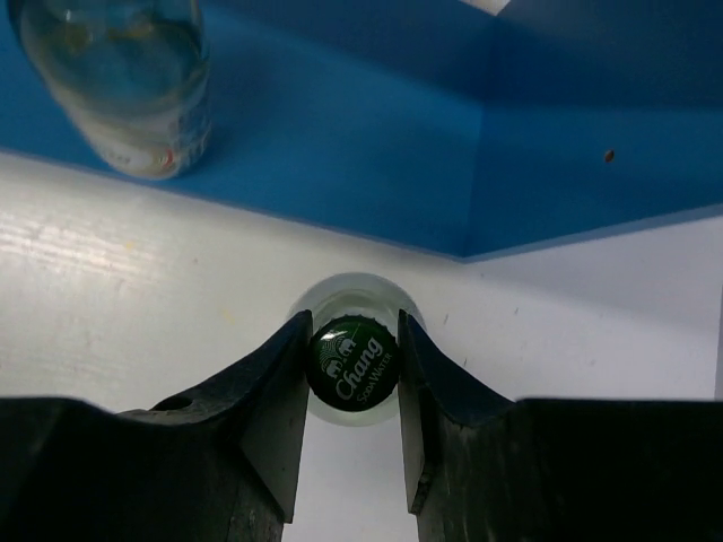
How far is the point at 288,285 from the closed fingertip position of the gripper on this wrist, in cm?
14.7

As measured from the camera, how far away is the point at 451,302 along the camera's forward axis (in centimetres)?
32.6

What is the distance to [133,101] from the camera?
0.529ft

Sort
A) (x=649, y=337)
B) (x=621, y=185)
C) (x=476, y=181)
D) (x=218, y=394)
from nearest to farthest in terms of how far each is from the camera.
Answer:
(x=218, y=394), (x=621, y=185), (x=476, y=181), (x=649, y=337)

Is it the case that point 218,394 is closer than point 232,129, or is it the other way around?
point 218,394

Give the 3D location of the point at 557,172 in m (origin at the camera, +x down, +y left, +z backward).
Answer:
(-0.053, -0.102, -0.241)

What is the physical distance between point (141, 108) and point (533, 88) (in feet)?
0.742

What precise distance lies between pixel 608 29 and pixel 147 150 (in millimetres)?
234

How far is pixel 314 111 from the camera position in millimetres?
292

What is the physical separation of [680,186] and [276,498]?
186 millimetres

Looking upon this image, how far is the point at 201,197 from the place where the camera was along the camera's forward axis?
0.269 metres

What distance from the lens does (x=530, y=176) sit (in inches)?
10.39

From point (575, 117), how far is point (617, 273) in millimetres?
199

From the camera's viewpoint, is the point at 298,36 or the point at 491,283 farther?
the point at 491,283

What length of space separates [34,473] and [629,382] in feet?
1.421

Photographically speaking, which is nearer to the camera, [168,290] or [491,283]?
[168,290]

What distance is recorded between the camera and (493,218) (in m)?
0.292

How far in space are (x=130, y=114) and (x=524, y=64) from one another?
0.799 feet

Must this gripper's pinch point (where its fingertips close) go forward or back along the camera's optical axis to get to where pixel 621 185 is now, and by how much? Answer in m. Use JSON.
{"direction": "forward", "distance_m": 0.049}

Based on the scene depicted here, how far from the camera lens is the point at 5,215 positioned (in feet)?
0.785

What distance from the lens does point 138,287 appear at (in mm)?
259

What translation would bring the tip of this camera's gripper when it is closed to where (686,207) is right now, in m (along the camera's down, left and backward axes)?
(-0.042, -0.126, -0.018)

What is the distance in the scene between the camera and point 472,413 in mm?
33

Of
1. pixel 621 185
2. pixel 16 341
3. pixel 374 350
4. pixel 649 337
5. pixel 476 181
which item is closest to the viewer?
pixel 374 350

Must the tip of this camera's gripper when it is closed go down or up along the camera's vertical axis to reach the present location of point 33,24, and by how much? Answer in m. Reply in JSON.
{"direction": "up", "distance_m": 0.094}

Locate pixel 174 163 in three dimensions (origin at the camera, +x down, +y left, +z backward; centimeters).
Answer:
(-5.5, 10.2, -22.9)

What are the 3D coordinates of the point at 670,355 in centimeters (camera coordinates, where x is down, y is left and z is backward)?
(7.8, -27.0, -39.6)
